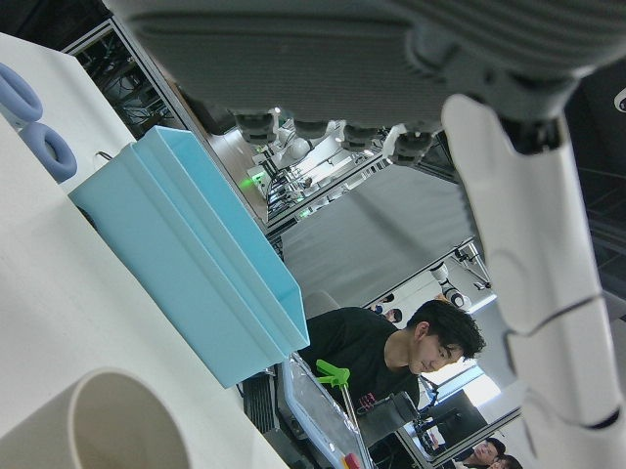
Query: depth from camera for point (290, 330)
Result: 22.0 in
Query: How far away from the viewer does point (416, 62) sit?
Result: 3.1 in
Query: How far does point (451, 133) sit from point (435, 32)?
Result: 0.8 in
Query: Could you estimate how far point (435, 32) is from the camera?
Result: 2.8 in
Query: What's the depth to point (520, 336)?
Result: 3.6 in
